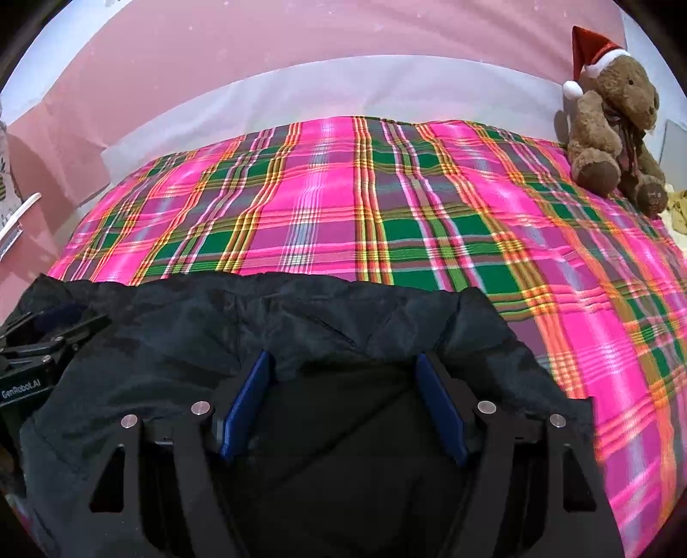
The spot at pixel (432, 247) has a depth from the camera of 9 inches.
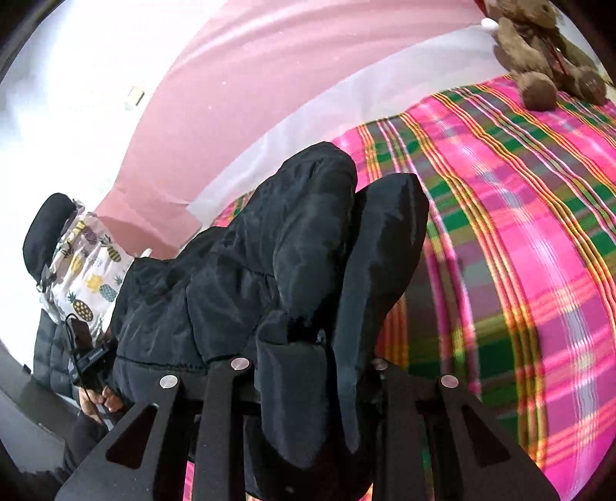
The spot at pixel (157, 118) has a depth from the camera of 27 inches.
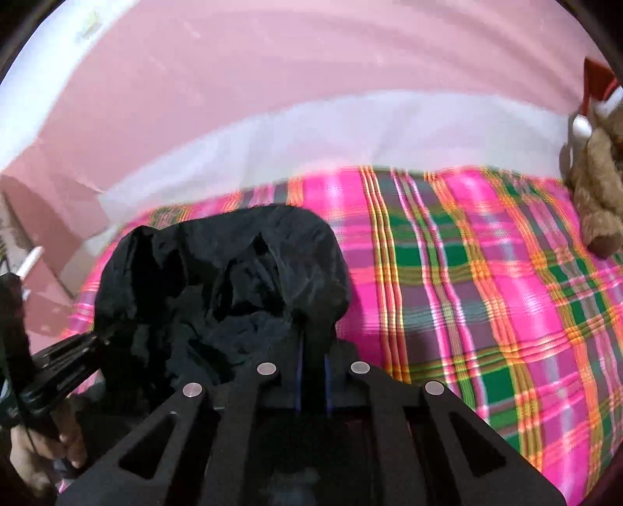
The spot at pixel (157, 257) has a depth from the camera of 8 inches.
